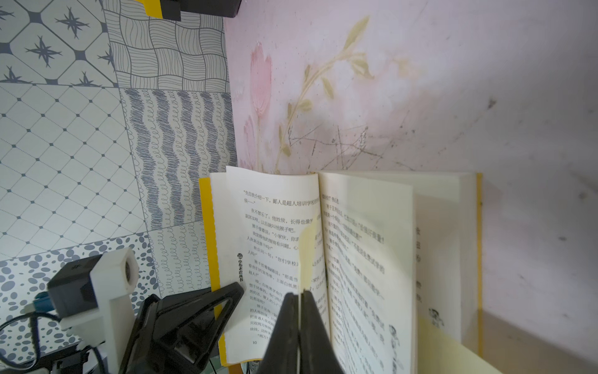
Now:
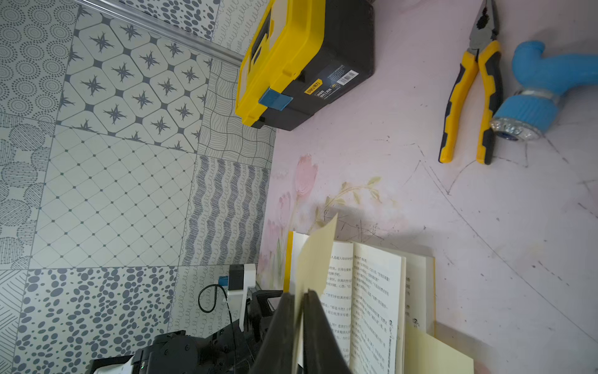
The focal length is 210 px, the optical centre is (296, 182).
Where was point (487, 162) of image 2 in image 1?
out of view
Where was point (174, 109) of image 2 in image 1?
[54, 21]
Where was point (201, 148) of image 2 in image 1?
[123, 77]
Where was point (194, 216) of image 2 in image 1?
[147, 172]
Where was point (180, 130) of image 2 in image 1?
[79, 54]
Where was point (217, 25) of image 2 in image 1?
out of view
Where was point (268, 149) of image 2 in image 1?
[223, 64]
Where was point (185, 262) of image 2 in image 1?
[154, 225]
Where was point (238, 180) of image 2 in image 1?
[192, 116]
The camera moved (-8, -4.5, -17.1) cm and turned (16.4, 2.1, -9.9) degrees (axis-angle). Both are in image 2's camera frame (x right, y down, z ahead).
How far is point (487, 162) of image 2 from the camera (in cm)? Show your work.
Same point in image 1: out of view, so can't triangulate
Depth ≈ 22.0 cm
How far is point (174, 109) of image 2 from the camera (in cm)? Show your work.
Same point in image 1: (54, 21)
Lens distortion: small, but non-square pixels can throw off triangulation
Depth ≈ 67.7 cm
